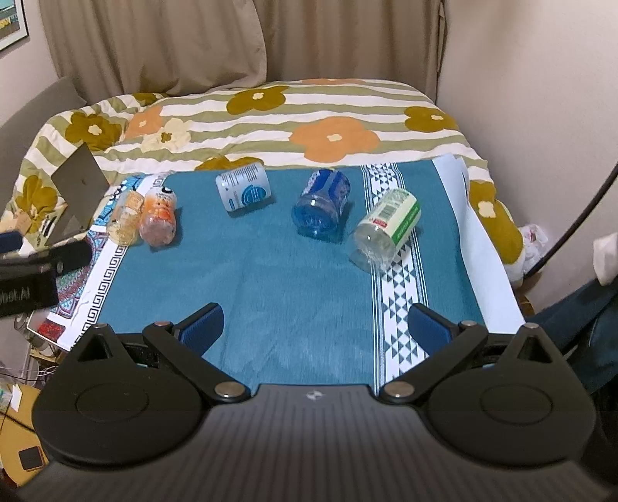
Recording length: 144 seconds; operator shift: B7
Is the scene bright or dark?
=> Fairly bright and evenly lit
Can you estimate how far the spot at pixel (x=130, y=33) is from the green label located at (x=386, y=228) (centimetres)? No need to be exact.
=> about 172cm
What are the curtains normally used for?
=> They are used to cover a window and block light.
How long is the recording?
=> 144 seconds
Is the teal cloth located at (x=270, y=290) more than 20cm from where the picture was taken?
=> yes
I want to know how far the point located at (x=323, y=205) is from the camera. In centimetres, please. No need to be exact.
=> about 38cm
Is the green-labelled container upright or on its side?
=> It is lying on its side.
